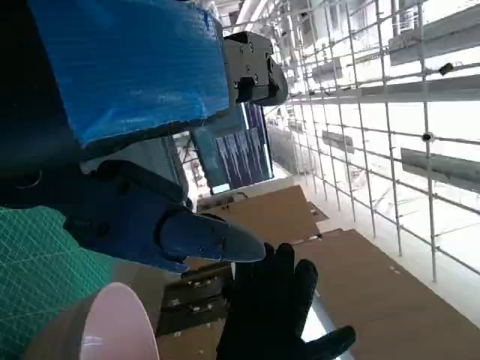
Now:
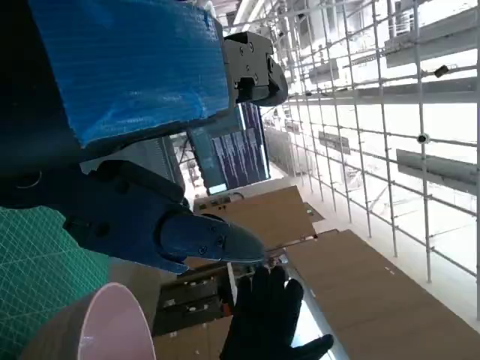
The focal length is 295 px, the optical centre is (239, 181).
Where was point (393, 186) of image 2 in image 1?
[397, 185]
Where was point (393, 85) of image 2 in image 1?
[397, 84]
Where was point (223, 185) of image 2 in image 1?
[227, 185]
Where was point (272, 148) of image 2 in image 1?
[275, 148]
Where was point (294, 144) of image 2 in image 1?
[297, 143]
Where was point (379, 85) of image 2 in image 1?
[383, 83]
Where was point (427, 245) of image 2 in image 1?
[433, 244]
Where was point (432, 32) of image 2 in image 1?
[437, 29]
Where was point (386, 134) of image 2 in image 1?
[390, 133]
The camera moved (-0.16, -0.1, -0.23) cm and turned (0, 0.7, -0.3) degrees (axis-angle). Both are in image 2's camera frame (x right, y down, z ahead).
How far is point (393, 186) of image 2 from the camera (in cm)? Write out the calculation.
Same point in image 1: (397, 185)
Lens distortion: small
With the camera's turn undone = (397, 185) rotated by (0, -0.7, 0.3) degrees = (392, 186)
Parallax in x = 392 - 393 = -1 px, too small to triangulate
Depth ≈ 336.6 cm
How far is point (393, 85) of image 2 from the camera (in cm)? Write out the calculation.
Same point in image 1: (397, 84)
Lens distortion: small
With the camera's turn undone = (397, 84) rotated by (0, -0.7, 0.3) degrees = (393, 85)
Parallax in x = 393 - 393 = 0 px, too small to triangulate
Depth ≈ 293.2 cm
